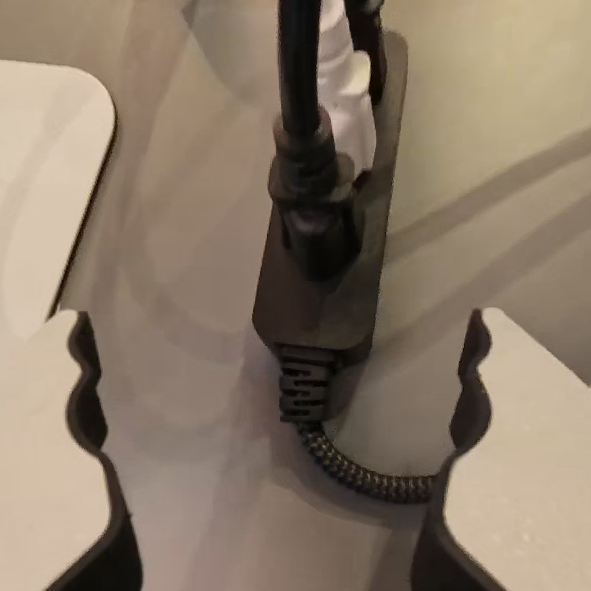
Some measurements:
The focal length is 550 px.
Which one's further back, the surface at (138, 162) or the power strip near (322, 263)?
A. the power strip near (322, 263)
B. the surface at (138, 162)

B.

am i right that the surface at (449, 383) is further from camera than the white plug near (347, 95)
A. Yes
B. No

A.

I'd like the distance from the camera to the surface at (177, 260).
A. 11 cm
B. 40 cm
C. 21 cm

C.

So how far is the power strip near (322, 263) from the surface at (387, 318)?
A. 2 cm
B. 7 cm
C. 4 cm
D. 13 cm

C.

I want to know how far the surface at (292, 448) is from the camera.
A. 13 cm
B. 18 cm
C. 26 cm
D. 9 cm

B.

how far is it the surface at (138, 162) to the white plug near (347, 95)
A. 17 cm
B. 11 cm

B.

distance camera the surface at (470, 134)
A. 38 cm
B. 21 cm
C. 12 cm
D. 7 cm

B.

